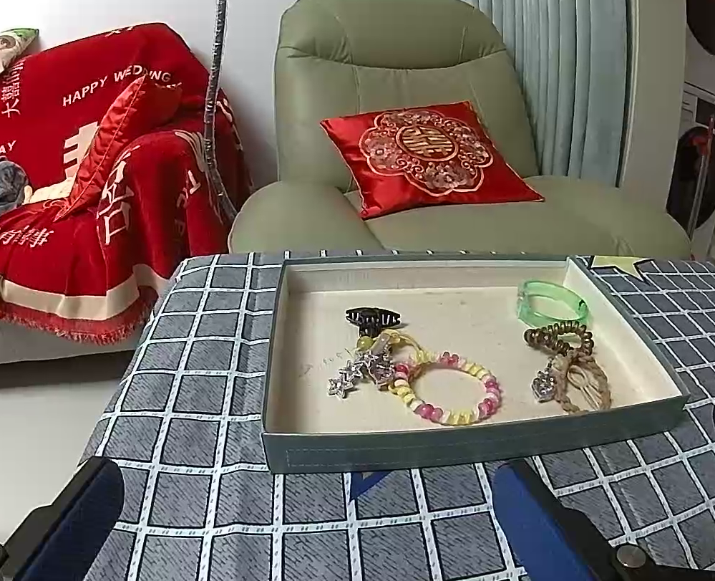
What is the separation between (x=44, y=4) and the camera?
1149 millimetres

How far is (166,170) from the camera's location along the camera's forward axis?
0.77m

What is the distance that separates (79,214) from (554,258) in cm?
96.0

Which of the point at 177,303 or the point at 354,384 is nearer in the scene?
the point at 354,384

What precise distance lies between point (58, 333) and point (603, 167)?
4.959 ft

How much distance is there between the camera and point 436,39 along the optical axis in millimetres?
1164

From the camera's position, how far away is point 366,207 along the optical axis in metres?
0.93

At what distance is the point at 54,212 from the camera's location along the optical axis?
906 mm

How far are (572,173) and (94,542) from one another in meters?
1.41

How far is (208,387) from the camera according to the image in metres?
0.29

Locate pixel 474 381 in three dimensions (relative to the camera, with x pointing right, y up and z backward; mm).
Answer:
(84, -62, -300)

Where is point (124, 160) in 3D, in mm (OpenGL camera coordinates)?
(-442, 263, -748)

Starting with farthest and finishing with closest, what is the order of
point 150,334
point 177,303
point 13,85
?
point 13,85 → point 177,303 → point 150,334

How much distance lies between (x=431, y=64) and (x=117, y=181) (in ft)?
3.05

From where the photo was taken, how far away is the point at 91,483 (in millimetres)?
74

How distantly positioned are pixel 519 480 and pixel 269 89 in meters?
1.70

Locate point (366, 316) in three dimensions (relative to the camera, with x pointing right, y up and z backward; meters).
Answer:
(0.007, -0.020, -0.342)

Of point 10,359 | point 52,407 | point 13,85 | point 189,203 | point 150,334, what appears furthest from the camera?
point 13,85

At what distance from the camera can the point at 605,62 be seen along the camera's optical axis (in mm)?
976

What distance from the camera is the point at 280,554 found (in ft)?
0.62

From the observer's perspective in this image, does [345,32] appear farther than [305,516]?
Yes

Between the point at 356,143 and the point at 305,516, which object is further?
the point at 356,143

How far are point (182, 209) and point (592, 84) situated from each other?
1.12m
